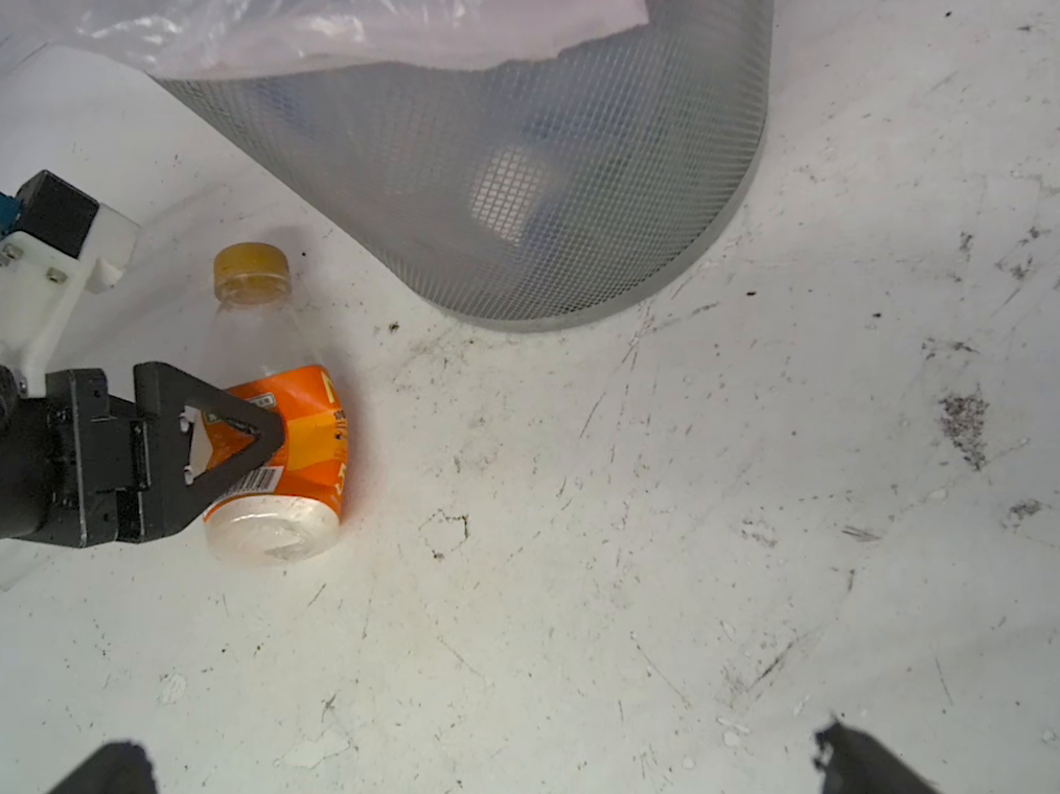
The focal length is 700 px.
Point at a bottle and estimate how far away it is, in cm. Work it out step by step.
Location: (275, 522)
Edge pixels: (266, 244), (279, 563)
Size in pixels = √((279 − 266)² + (563 − 244)²) = 319 px
Physical size ≈ 16.4 cm
Distance = focal length × physical size / size in pixels = 700 × 16.4 / 319 = 36.0 cm
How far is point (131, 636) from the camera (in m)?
0.380
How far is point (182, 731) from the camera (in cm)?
35.0
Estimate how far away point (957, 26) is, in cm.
31.4
